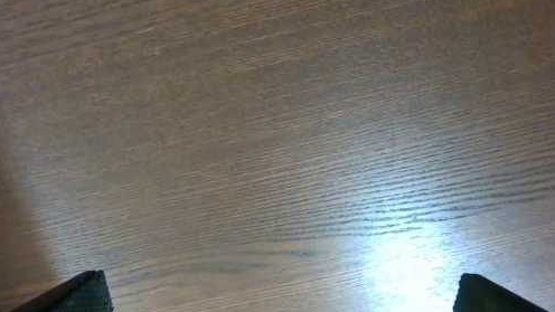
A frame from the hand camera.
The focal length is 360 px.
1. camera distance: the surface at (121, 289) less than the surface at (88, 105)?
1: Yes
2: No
2: No
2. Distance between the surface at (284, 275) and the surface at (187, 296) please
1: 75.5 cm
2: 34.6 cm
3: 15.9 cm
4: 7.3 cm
4: 7.3 cm
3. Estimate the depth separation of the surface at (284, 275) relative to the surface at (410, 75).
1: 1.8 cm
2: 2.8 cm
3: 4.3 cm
3: 4.3 cm
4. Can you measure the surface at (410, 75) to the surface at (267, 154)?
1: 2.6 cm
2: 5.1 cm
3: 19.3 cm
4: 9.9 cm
4: 9.9 cm
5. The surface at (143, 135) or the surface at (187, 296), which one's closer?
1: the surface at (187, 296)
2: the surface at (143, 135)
2: the surface at (143, 135)
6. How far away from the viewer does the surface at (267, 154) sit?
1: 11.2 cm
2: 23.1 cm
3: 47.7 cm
2: 23.1 cm
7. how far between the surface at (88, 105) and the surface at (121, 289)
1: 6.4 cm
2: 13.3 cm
2: 13.3 cm
